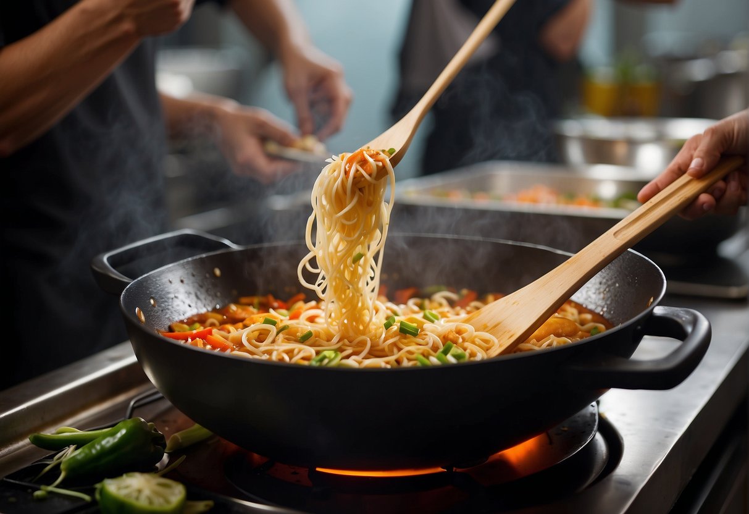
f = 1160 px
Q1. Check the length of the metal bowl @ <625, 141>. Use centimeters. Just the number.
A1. 23.9

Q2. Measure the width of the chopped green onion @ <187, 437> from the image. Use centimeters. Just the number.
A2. 1.2

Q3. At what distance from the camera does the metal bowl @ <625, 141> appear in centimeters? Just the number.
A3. 169.1

